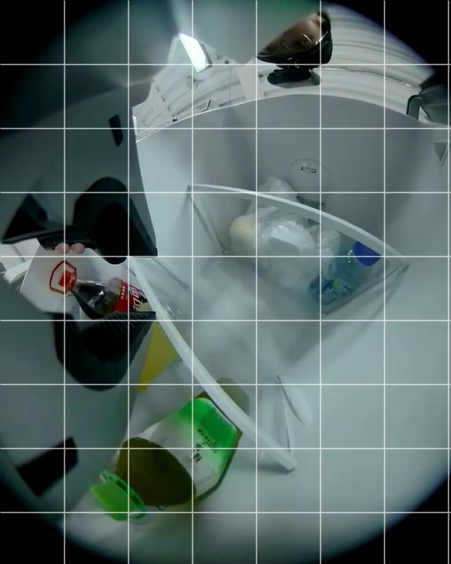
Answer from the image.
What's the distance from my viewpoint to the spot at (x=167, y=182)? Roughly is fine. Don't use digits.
twenty-six centimetres
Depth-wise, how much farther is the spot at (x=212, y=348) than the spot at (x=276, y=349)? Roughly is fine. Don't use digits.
five centimetres
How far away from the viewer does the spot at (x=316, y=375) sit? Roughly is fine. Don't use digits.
fourteen centimetres
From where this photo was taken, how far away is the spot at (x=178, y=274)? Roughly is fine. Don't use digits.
forty-four centimetres
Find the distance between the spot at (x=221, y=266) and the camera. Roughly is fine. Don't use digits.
forty-eight centimetres
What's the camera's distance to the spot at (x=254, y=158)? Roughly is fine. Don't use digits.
twenty-eight centimetres
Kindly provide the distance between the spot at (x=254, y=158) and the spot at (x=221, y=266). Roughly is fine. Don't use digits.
thirty-six centimetres
